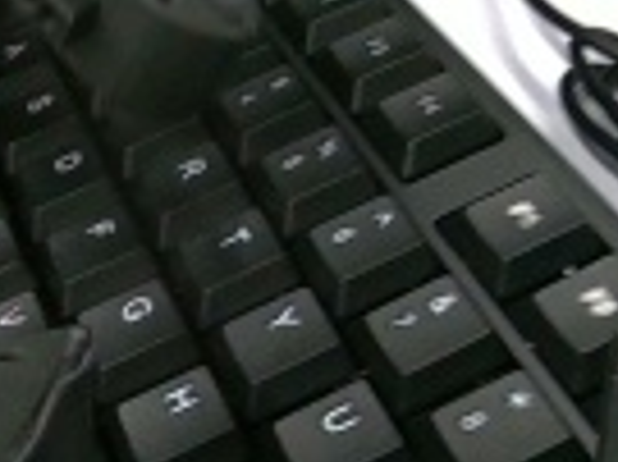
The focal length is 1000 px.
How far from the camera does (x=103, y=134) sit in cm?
18.6

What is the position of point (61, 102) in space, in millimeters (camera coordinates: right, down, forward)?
(-47, -24, 190)

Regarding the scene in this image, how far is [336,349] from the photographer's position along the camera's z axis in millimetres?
144

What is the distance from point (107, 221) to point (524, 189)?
0.07 m

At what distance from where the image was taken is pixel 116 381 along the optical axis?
147 mm

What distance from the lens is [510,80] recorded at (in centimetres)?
20.9

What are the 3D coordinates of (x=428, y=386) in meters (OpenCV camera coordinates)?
(0.016, 0.022, 0.140)

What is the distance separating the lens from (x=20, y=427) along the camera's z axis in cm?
7.2

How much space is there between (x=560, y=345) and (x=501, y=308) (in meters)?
0.01

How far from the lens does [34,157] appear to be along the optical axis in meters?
0.18

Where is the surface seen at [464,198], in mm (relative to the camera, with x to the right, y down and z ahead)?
(25, -5, 163)

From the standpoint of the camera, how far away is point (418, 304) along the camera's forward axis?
14.6 cm

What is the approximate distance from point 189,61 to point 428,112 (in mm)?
47

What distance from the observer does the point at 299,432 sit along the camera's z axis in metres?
0.14

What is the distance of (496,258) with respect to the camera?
15.0 centimetres

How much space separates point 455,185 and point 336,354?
3.8 centimetres

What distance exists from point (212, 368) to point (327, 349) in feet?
0.06
